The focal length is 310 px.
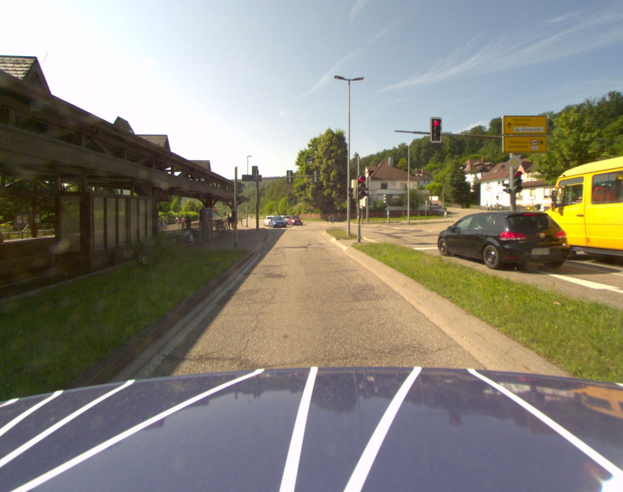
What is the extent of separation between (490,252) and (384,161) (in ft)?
198

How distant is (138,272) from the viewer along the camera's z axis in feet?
29.0

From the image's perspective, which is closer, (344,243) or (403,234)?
(344,243)

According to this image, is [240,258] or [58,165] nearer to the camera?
[58,165]

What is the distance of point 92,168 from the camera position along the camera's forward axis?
7.38 metres

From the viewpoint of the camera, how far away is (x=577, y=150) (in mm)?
24447

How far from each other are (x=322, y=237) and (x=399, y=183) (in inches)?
1791

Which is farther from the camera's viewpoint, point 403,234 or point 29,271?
point 403,234

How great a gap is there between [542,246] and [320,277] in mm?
5195

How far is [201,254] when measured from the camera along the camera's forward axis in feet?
40.1

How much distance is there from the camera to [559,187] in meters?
8.57

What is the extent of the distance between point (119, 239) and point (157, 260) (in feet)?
4.14

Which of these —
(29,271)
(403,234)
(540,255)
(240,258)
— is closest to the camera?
(540,255)

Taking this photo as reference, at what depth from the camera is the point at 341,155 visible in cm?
5450

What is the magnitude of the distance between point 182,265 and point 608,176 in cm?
1187

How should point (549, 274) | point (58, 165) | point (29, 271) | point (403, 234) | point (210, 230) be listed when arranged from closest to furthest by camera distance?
point (58, 165) → point (549, 274) → point (29, 271) → point (210, 230) → point (403, 234)

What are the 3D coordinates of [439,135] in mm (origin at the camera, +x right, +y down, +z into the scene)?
(6626, -5762, 15274)

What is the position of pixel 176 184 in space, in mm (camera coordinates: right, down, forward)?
(-5600, -2578, 12501)

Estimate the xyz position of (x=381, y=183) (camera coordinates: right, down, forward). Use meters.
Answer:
(14.06, -12.62, 60.42)

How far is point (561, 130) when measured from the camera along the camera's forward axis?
23.9m

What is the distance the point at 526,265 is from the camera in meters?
6.86

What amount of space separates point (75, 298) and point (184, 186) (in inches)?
329

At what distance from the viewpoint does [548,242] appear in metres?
6.84
